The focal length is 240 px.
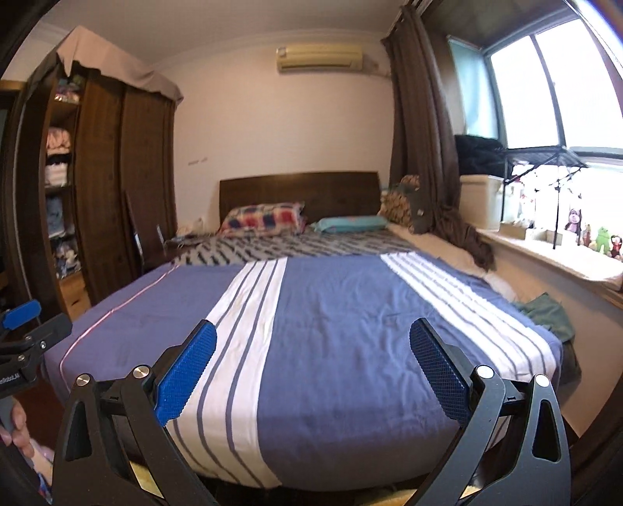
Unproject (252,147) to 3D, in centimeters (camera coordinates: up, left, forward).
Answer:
(102.4, 55.2, 204.6)

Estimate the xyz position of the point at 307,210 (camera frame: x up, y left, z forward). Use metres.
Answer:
(0.408, 0.031, 2.110)

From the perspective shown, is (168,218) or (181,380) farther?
(168,218)

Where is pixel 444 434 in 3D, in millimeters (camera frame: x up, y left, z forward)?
(-281, -211, 255)

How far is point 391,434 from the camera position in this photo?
27.8cm

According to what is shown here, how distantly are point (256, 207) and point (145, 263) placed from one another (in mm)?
1013

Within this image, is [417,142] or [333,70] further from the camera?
[333,70]

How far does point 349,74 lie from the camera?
182.4cm

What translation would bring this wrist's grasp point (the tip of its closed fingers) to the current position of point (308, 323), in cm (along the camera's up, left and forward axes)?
(-13.0, 0.8, 45.0)

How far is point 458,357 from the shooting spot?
0.076 metres

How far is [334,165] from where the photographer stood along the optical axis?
2087 mm

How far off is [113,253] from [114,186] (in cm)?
50.8

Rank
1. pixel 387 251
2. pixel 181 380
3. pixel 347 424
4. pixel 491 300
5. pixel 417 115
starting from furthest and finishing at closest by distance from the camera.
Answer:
pixel 417 115 → pixel 387 251 → pixel 491 300 → pixel 347 424 → pixel 181 380

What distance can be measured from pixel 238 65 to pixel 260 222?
171.8 cm

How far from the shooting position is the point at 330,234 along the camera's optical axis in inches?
67.87

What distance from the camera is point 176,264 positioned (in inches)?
45.79

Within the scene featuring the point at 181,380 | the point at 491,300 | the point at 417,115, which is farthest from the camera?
the point at 417,115

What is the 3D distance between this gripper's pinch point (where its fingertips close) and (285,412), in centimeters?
28.2

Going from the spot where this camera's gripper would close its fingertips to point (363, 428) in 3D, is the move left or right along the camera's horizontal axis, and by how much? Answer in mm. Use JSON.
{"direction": "right", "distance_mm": 80}

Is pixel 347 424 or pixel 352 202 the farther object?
pixel 352 202

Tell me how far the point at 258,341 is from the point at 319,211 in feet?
5.636

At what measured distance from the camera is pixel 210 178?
2116mm

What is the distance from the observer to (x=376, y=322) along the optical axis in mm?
570

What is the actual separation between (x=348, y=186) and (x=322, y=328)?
1.753 meters

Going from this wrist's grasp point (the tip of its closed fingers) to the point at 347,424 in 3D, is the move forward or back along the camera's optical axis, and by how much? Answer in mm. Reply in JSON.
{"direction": "forward", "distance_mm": 169}

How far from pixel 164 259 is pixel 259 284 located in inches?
47.12

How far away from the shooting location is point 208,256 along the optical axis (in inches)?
52.08
